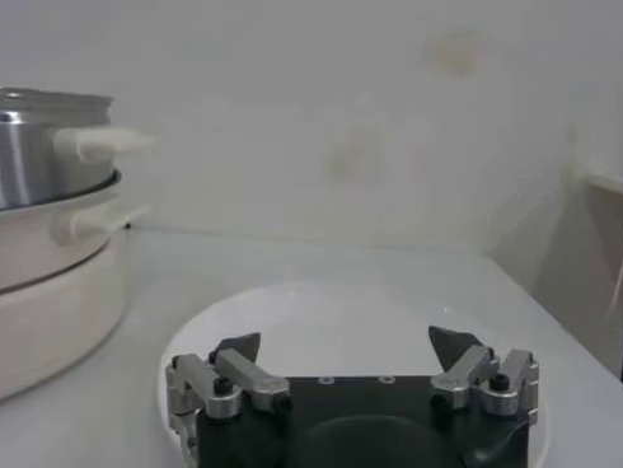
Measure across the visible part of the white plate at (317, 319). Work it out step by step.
True span ~ 29.6 cm
Edges: (181, 329), (488, 329)
Span in pixels = 488 - 181 = 307 px
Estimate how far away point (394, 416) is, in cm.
14.1
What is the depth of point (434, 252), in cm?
71.5
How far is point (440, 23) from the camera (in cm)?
61.5
